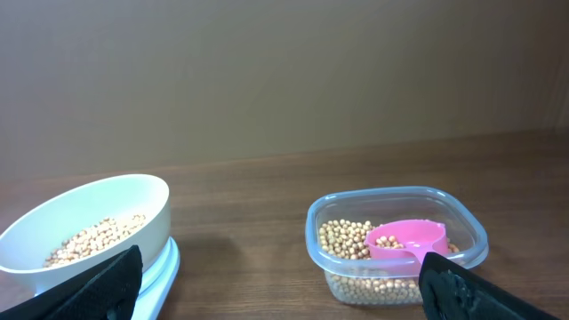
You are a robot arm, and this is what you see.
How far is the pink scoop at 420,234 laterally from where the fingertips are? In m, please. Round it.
0.14 metres right
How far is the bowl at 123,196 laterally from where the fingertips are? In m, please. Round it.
0.21 metres left
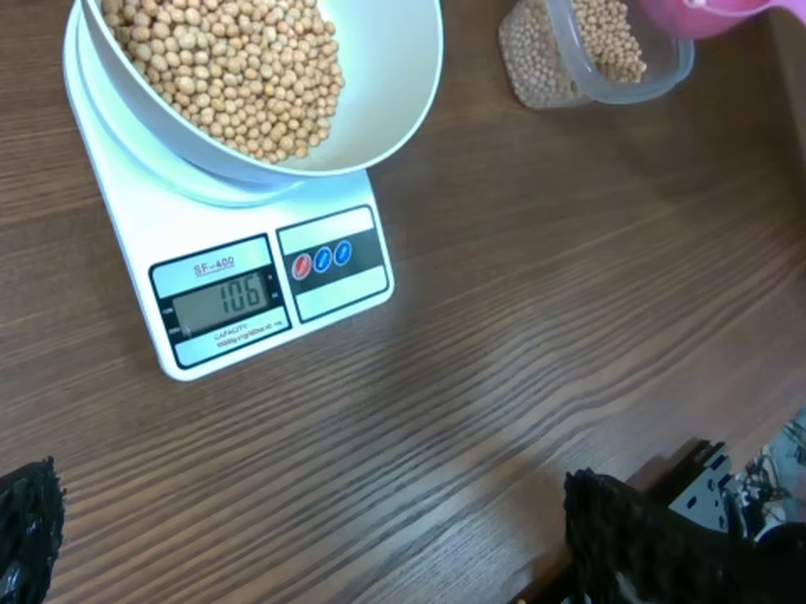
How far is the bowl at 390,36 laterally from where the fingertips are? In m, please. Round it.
0.03 metres right
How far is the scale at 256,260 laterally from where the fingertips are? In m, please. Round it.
0.04 metres left
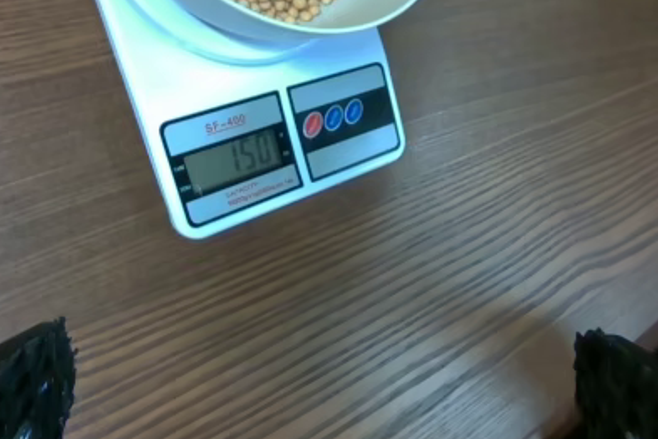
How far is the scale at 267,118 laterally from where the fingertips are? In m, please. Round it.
0.04 metres left
